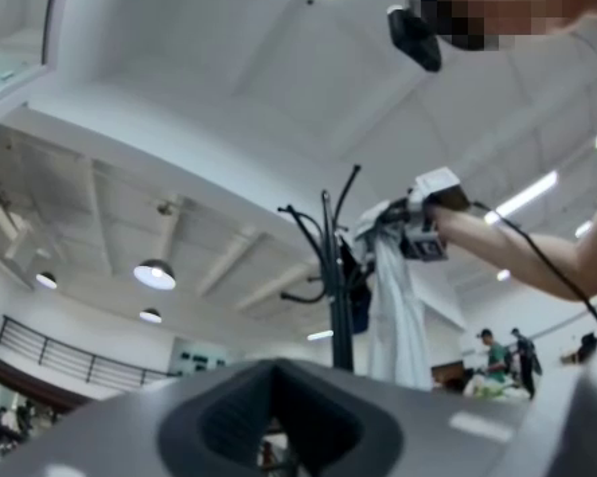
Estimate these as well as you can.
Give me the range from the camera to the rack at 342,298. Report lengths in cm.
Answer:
Looks like 44.4 cm.
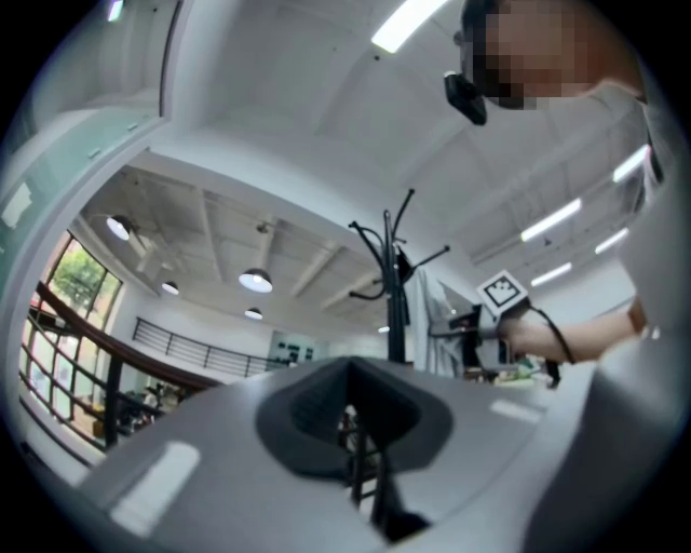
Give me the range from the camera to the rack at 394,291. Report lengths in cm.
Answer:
Looks like 45.5 cm.
